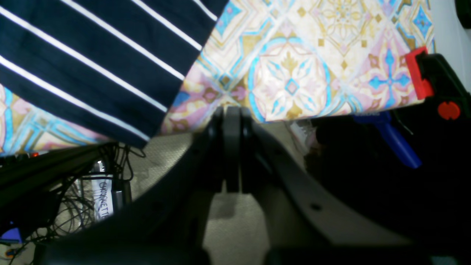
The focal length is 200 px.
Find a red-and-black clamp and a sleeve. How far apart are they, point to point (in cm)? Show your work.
Red-and-black clamp: pixel (427, 81), depth ≈ 22.1 cm
Sleeve: pixel (92, 62), depth ≈ 13.1 cm
Gap across the image ≈ 30.7 cm
Depth gap = 22.1 − 13.1 = 9.0 cm
Total distance = √(gap across the image² + depth gap²) = √(30.7² + 9.0²) = 32.0 cm
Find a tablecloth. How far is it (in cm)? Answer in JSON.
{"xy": [294, 74], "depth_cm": 18.1}
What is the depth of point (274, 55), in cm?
17.4
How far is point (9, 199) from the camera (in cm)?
29.2
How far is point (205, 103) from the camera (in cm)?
15.8
